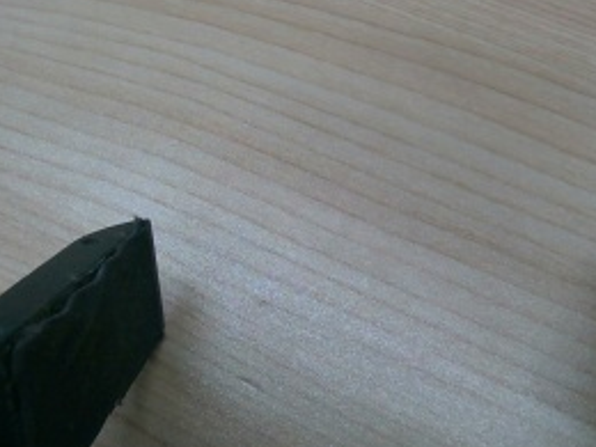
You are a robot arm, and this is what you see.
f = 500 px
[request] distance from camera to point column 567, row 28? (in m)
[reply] 0.121 meters
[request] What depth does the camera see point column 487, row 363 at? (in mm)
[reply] 91 millimeters
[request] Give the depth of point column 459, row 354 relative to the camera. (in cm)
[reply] 9.2 centimeters
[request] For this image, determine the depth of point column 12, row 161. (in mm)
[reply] 122 millimeters
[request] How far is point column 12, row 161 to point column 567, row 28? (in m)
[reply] 0.140 meters
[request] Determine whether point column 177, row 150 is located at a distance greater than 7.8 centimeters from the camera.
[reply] yes
